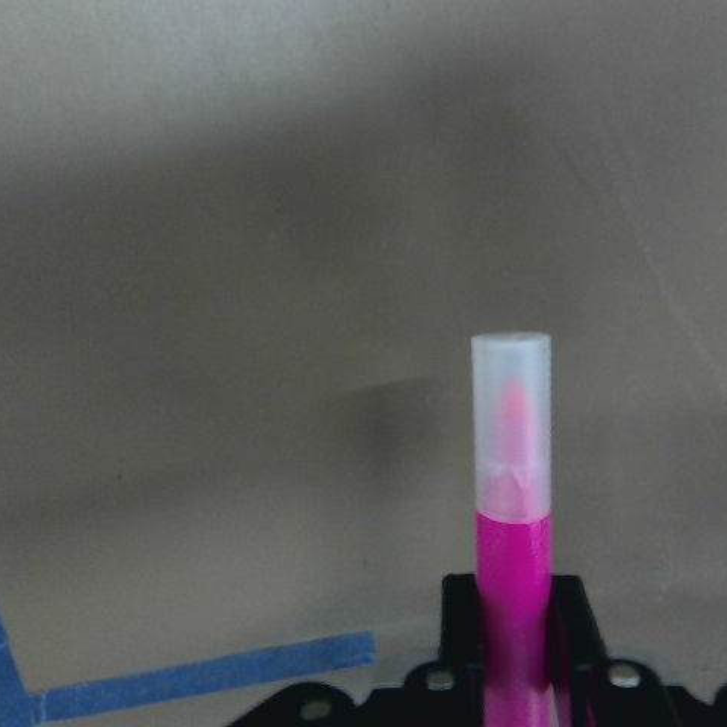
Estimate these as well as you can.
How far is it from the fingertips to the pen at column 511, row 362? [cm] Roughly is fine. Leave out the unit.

6

